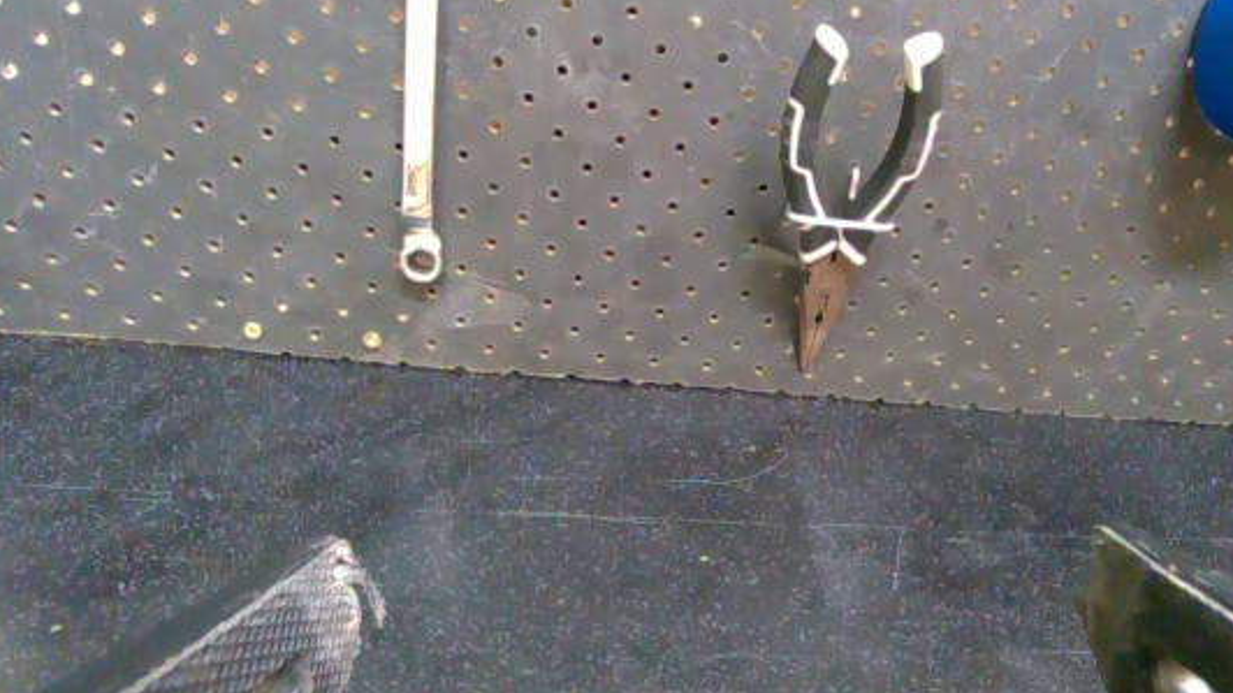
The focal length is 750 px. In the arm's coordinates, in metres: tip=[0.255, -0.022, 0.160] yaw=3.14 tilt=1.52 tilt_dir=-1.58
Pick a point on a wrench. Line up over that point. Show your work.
Wrench: pixel (420, 79)
Where the gripper would land: below the picture
Offset right in the picture ≈ -0.123 m
Offset up in the picture ≈ 0.242 m
Picture right, in the arm's axes = (cos(yaw), sin(yaw)) = (cos(3.14), sin(3.14)) = (-1.000, 0.002)
Picture up, in the arm's axes = (-sin(yaw), cos(yaw)) = (-0.002, -1.000)
Move = offset right × picture right + offset up × picture up = -0.123 × (-1.000, 0.002) + 0.242 × (-0.002, -1.000) = (0.123, -0.242) m
Target = tip + move = (0.255, -0.022) + (0.123, -0.242) = (0.378, -0.264) m
Distance to move = √(0.123² + (-0.242)²) = 0.271 m
Lined up to begin with (within 0.02 m)? 0.271 ≥ 0.02, so no
